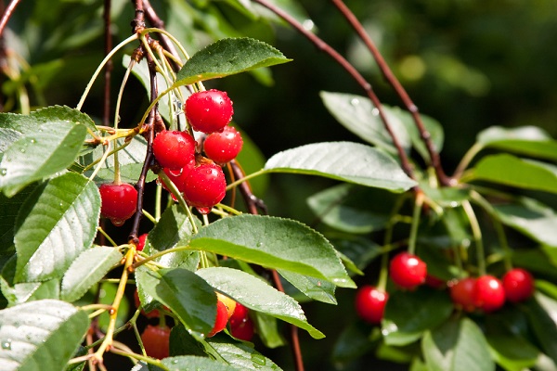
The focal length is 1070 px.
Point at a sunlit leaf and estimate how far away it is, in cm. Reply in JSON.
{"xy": [273, 246], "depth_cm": 39.9}
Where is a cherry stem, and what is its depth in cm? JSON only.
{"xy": [476, 236], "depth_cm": 64.9}
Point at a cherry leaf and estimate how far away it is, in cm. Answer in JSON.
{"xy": [343, 164], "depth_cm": 49.7}
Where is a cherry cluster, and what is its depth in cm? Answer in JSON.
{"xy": [459, 289], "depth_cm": 63.0}
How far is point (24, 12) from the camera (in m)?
0.764
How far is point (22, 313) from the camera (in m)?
0.377
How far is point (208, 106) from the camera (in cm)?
42.2
